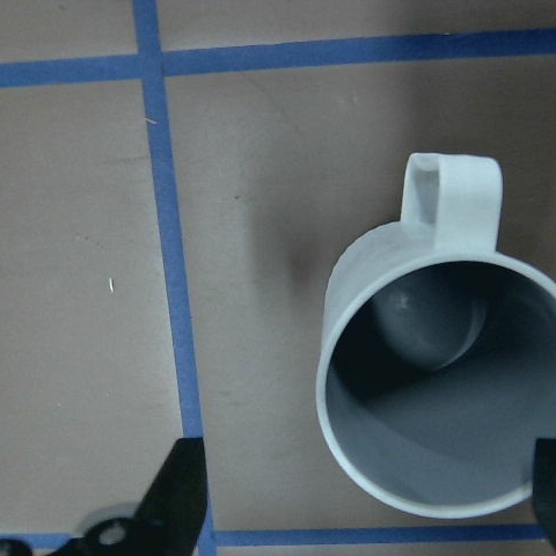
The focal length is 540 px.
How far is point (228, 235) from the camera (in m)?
0.25
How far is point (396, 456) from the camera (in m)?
0.20
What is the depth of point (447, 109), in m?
0.23
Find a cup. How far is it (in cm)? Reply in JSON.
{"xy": [458, 353], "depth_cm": 25.4}
